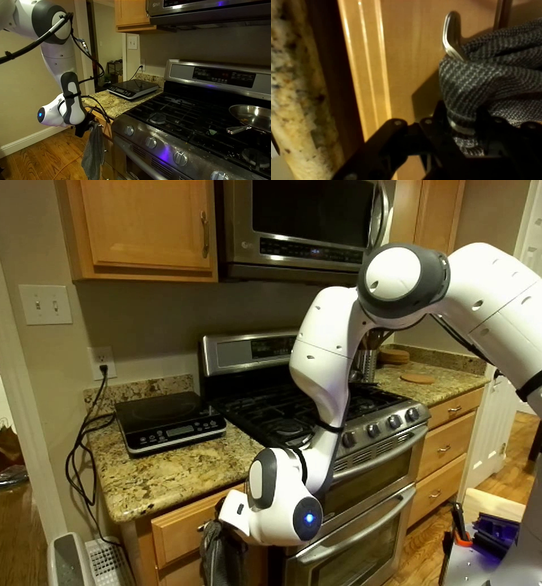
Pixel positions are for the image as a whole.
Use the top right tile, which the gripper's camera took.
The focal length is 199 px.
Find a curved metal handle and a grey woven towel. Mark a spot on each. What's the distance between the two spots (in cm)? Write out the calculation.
Curved metal handle: pixel (451, 32), depth ~ 14.1 cm
Grey woven towel: pixel (472, 80), depth ~ 13.4 cm
Difference across the image ~ 3.7 cm
Depth difference = 14.1 - 13.4 = 0.7 cm
Distance = sqrt(difference across the image**2 + depth difference**2) = sqrt(3.7**2 + 0.7**2) = 3.8 cm
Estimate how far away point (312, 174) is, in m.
0.129
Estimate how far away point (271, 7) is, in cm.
8.5
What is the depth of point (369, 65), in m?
0.126
